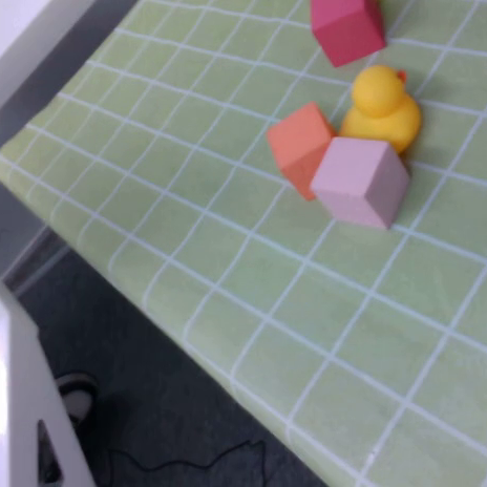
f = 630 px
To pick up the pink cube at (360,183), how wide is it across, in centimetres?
About 5 cm.
